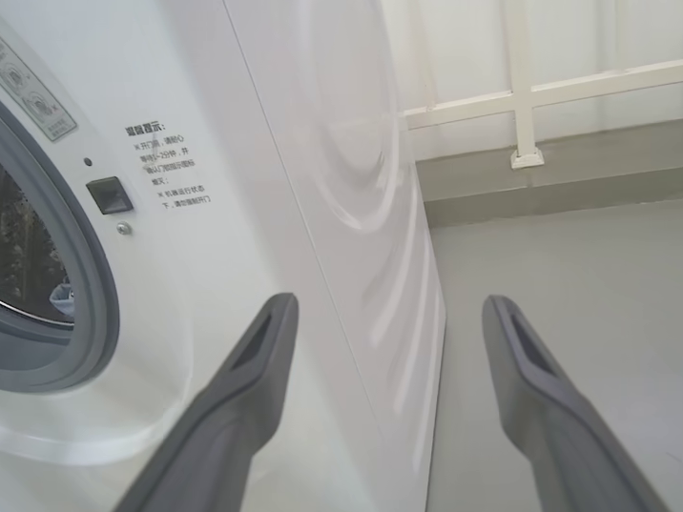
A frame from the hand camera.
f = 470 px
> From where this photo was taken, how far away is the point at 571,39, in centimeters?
102.4 cm
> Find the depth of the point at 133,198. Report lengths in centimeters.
29.3 cm
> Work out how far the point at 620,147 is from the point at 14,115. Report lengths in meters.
1.174 m
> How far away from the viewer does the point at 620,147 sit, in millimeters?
1071 mm
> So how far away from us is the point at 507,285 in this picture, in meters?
0.868 m
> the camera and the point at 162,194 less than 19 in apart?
yes
